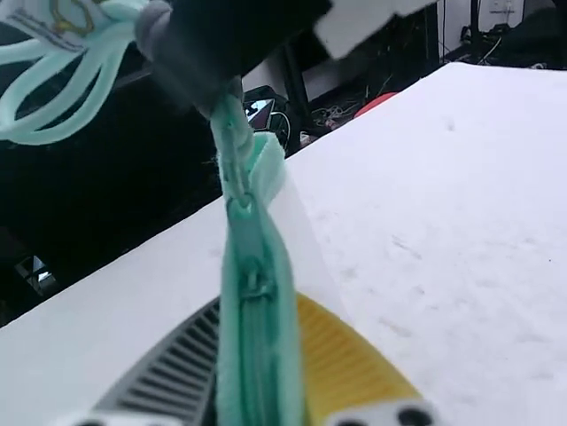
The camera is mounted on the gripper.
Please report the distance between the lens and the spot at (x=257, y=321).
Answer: 0.114 metres
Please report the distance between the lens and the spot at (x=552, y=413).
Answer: 0.242 metres
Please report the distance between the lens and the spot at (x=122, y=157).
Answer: 0.671 metres
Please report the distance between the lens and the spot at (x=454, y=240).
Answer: 0.383 metres
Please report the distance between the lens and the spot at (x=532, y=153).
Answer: 0.459 metres
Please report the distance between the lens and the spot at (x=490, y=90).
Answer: 0.616 metres
